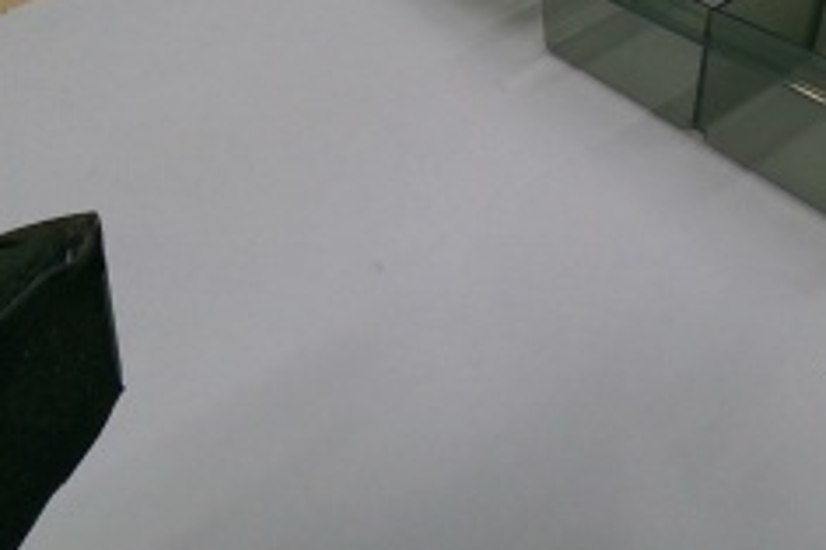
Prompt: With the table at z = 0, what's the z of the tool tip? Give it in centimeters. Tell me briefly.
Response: The tips are 6.0 centimetres up.

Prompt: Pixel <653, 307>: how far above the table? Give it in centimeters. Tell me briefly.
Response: Its height is 0.0 centimetres.

